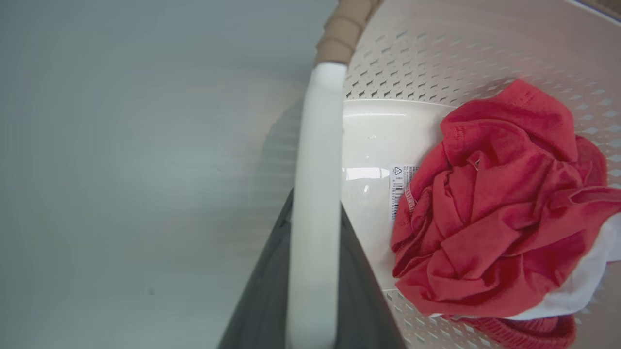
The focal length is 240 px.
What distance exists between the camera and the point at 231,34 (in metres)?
0.188

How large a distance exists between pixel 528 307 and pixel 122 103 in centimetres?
30.3

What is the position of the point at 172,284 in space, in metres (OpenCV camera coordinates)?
(-0.111, 0.080, 0.186)

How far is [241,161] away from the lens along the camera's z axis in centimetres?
19.5

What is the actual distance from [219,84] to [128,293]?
0.181m

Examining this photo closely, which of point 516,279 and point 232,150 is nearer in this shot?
point 516,279

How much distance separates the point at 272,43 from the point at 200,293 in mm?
216

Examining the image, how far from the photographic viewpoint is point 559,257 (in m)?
0.139

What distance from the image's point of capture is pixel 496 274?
5.56 inches

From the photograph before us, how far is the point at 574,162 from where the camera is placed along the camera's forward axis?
15.3 centimetres

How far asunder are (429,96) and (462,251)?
121 millimetres

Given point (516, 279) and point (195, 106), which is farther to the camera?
point (195, 106)

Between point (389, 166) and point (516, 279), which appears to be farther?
point (389, 166)

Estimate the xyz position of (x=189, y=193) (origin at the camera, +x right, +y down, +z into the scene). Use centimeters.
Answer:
(-9.6, 0.6, 18.7)

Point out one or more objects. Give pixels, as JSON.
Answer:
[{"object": "white handle", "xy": [318, 194]}]

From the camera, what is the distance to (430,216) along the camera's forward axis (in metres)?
0.180

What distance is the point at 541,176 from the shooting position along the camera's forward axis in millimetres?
149

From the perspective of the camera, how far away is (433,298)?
0.149 metres
